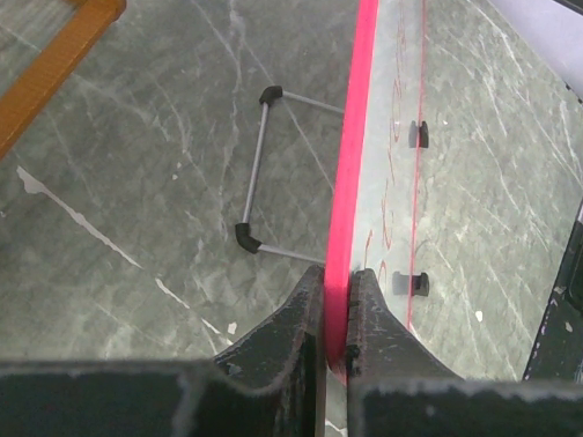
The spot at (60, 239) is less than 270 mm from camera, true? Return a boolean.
false
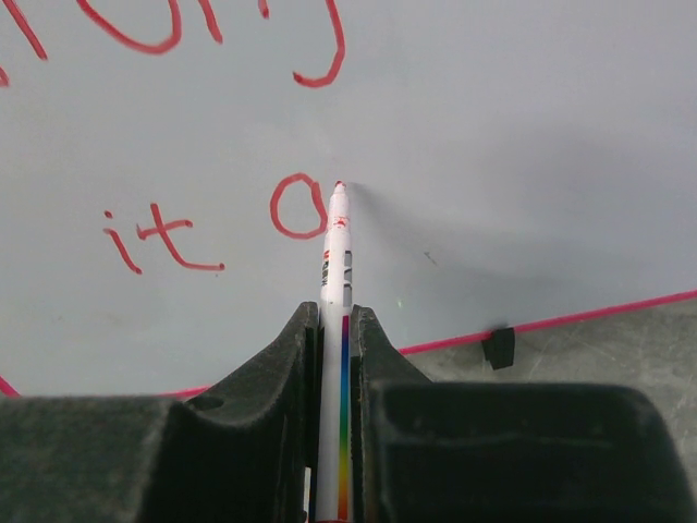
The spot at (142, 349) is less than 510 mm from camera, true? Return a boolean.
true
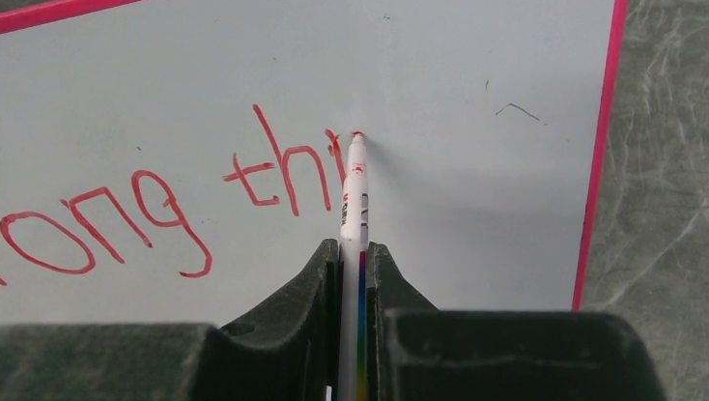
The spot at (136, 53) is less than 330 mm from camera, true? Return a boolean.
true
